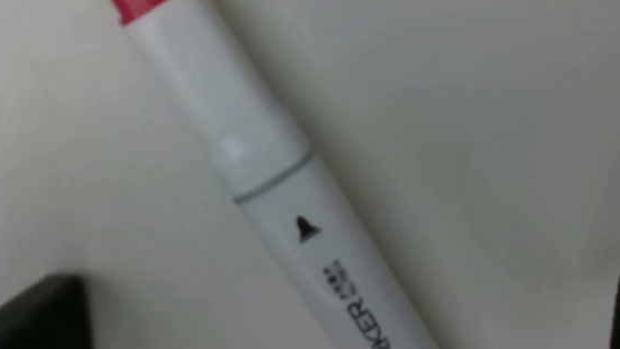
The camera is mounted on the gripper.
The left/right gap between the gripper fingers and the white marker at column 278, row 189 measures 13 mm to the left.
